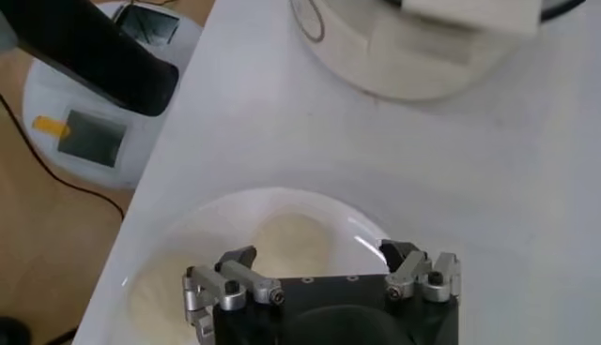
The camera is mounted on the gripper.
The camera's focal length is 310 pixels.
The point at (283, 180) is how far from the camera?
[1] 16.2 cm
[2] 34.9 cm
[2]
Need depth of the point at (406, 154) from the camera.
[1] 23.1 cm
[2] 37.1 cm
[2]
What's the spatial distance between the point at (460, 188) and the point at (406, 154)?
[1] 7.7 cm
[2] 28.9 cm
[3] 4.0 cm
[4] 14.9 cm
[1]
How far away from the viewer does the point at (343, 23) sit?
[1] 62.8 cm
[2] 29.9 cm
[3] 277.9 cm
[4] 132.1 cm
[2]
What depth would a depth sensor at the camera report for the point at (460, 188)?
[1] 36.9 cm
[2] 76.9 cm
[1]
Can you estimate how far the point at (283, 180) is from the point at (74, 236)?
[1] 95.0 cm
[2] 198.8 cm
[1]
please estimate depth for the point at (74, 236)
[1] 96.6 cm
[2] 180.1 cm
[1]
